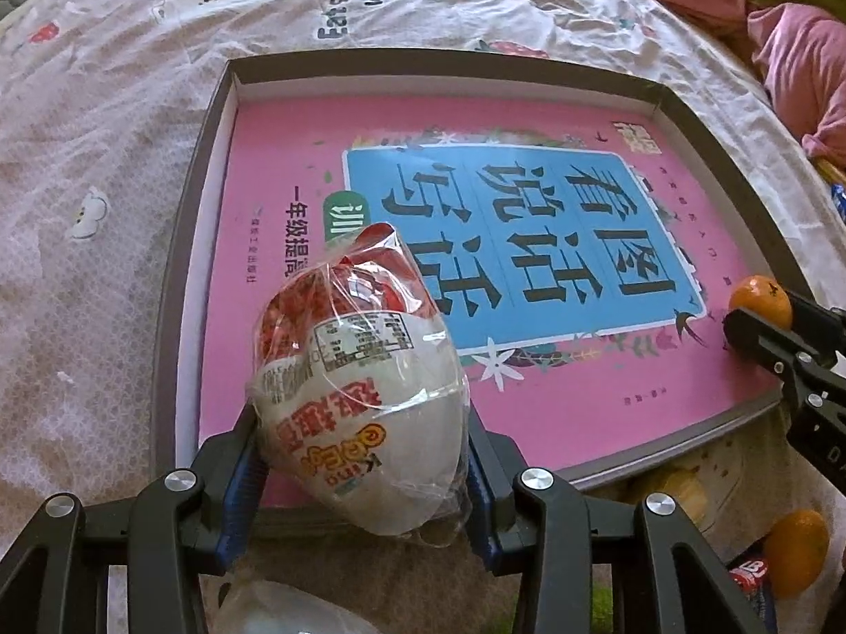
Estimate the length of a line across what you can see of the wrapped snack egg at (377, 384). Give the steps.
Actual span ≈ 4.5 cm
Edges: (261, 441), (454, 348)
Span in the image = √((454 − 261)² + (441 − 348)²) = 214 px
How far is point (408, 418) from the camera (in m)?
0.075
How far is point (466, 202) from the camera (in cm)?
18.8
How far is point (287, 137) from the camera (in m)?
0.209
